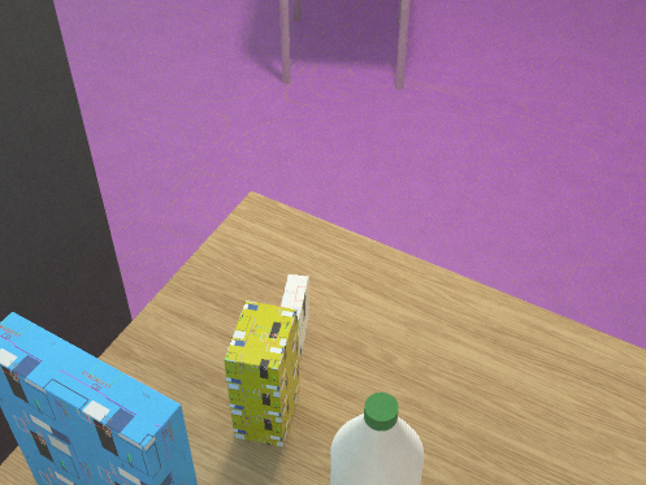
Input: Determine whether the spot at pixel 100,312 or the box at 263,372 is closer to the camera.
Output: box at 263,372
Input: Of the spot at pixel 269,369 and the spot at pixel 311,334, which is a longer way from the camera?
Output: spot at pixel 311,334
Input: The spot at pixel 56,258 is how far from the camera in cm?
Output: 163.1
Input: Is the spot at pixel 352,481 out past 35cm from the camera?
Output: yes
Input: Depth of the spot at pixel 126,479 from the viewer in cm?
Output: 87.9
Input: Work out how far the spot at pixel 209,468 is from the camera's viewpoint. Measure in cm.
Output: 108.4
